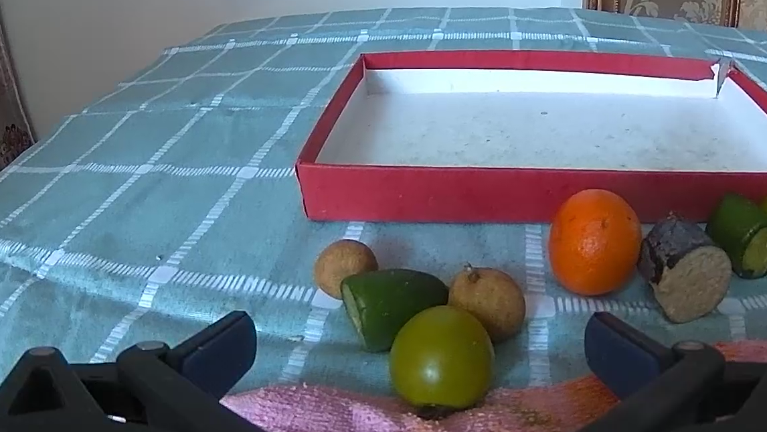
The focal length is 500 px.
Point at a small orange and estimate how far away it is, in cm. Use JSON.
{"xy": [593, 249], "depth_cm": 18.2}
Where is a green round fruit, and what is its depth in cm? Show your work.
Pixel: (444, 351)
Edges: (390, 375), (491, 344)
Span in the image = √((491 − 390)² + (375 − 344)²) = 106 px
Real span ≈ 3.3 cm
Depth = focal length × real span / span in the image = 500 × 3.3 / 106 = 15.6 cm
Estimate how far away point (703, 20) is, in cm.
89.7
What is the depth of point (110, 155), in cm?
34.4
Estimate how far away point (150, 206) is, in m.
0.279
